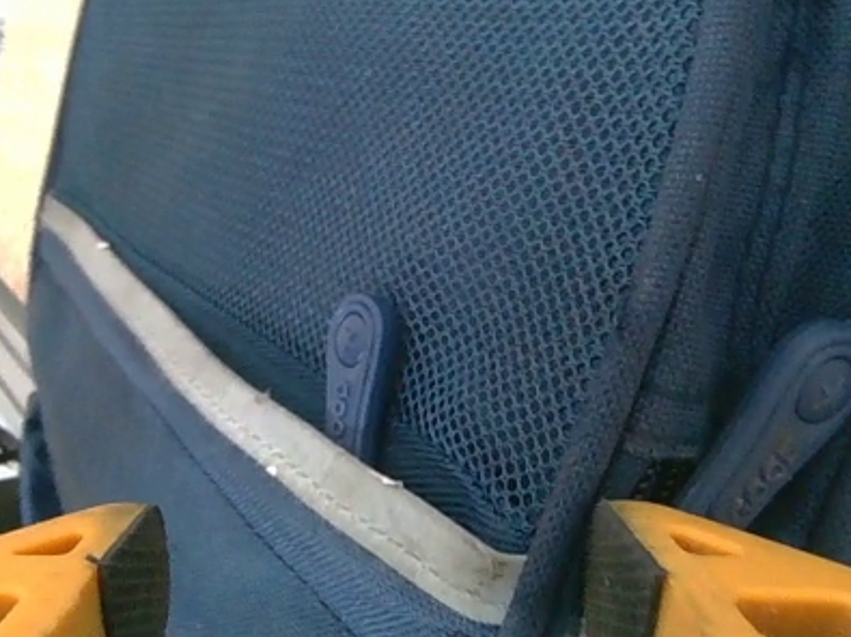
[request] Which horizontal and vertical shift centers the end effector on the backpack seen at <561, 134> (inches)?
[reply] Right: 0.9 in and up: 1.5 in.
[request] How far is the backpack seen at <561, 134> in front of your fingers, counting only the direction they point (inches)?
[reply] 1.3 in.
